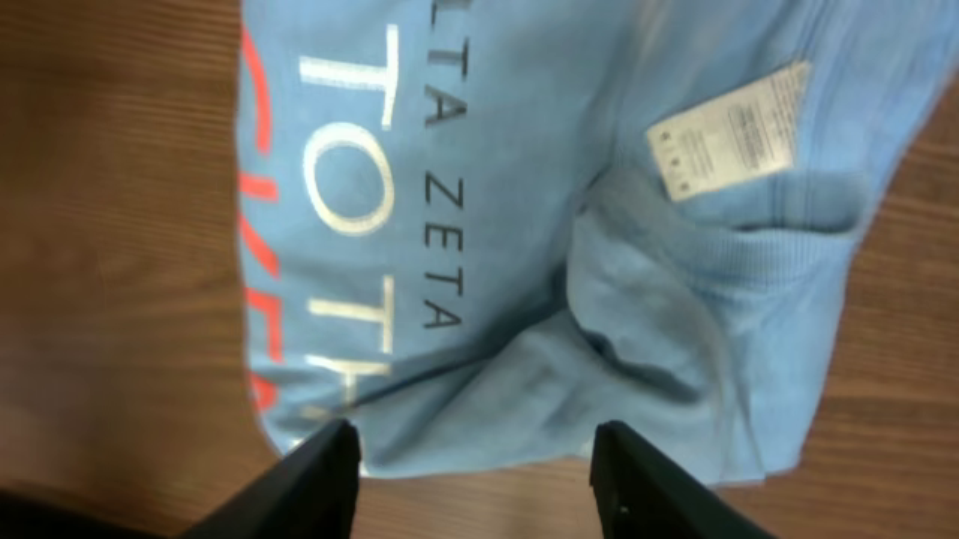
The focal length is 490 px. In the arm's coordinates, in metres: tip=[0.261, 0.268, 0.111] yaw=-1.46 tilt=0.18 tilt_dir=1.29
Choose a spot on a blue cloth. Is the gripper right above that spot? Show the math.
Blue cloth: at (501, 304)
Spot straight below the gripper: (517, 281)
Offset right in the image ≈ -0.006 m
Offset up in the image ≈ -0.008 m
Image right, in the arm's axes = (cos(yaw), sin(yaw)) = (cos(-1.46), sin(-1.46)) = (0.111, -0.994)
Image up, in the arm's axes = (-sin(yaw), cos(yaw)) = (0.994, 0.111)
Move = offset right * image right + offset up * image up = -0.006 * (0.111, -0.994) + (-0.008) * (0.994, 0.111) = (-0.009, 0.005) m
Goal = tip + move = (0.261, 0.268) + (-0.009, 0.005) = (0.252, 0.273) m
Distance to move = sqrt((-0.009)^2 + 0.005^2) = 0.010 m
Lined up (within 0.02 m)? 0.010 < 0.02, so yes
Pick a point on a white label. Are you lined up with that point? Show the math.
White label: at (724, 142)
Spot straight below the gripper: (517, 281)
Offset right in the image ≈ 0.061 m
Offset up in the image ≈ 0.051 m
Image right, in the arm's axes = (cos(yaw), sin(yaw)) = (cos(-1.46), sin(-1.46)) = (0.111, -0.994)
Image up, in the arm's axes = (-sin(yaw), cos(yaw)) = (0.994, 0.111)
Move = offset right * image right + offset up * image up = 0.061 * (0.111, -0.994) + 0.051 * (0.994, 0.111) = (0.057, -0.055) m
Goal = tip + move = (0.261, 0.268) + (0.057, -0.055) = (0.318, 0.213) m
Distance to move = sqrt(0.057^2 + (-0.055)^2) = 0.079 m
Lined up (within 0.02 m)? 0.079 >= 0.02, so no
